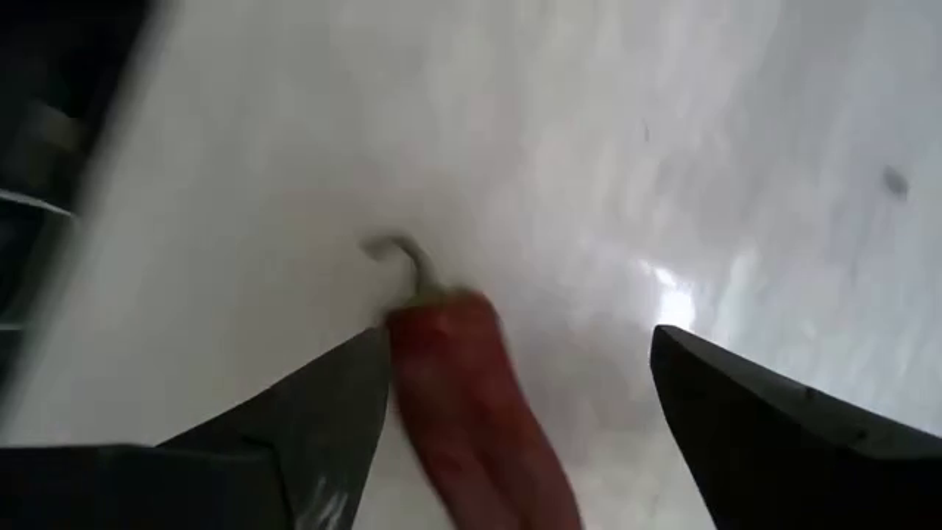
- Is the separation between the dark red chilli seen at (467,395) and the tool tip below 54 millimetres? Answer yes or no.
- yes
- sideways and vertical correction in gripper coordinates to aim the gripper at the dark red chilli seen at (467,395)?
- left 13 millimetres, down 22 millimetres
